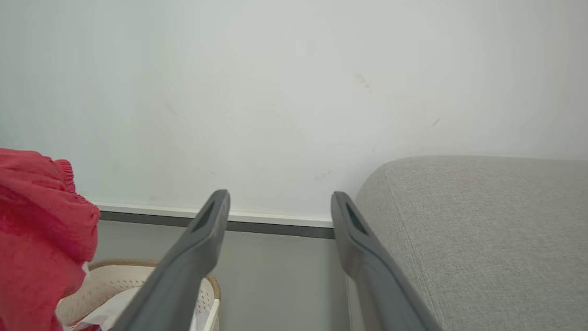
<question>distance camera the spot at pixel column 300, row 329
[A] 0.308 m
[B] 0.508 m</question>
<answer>[B] 0.508 m</answer>
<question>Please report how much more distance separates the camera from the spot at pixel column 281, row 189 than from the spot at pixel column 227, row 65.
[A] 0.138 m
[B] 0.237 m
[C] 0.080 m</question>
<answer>[A] 0.138 m</answer>
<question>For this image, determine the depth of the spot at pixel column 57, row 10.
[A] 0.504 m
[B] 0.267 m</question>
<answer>[A] 0.504 m</answer>
